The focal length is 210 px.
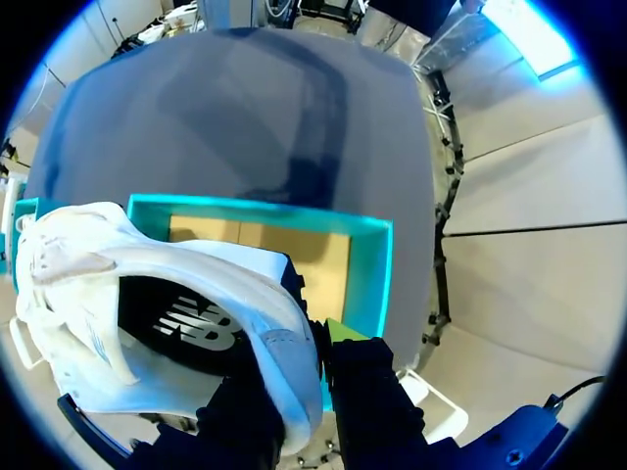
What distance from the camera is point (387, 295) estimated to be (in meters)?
0.266

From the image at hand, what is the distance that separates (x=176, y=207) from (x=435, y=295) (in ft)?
5.407

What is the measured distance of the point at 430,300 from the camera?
1334 mm

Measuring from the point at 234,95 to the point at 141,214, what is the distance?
1.094 ft

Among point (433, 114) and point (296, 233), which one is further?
point (433, 114)

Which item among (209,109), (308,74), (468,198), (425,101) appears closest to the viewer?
(209,109)

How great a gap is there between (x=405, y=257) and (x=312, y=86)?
18.37 inches

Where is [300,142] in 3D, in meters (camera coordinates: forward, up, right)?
(0.396, 0.201, -0.023)

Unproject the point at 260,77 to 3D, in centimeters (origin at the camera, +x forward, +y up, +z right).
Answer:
(38.1, 39.6, -12.6)

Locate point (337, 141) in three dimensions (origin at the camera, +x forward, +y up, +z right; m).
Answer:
(0.413, 0.214, 0.056)

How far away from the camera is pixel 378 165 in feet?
1.416

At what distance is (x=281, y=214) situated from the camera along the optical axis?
268mm

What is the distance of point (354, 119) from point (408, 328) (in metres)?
0.519

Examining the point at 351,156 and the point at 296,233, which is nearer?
the point at 296,233

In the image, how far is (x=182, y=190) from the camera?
0.343 metres

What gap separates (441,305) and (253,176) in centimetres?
163.3

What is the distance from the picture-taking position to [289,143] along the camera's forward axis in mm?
391

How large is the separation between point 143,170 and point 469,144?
6.985 feet

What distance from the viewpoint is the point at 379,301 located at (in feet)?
0.898

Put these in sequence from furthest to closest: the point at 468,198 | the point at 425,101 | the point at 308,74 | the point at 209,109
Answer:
the point at 425,101 > the point at 468,198 > the point at 308,74 > the point at 209,109

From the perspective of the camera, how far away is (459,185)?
1327mm

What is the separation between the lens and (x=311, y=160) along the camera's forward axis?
0.399 meters

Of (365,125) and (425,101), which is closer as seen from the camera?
(365,125)
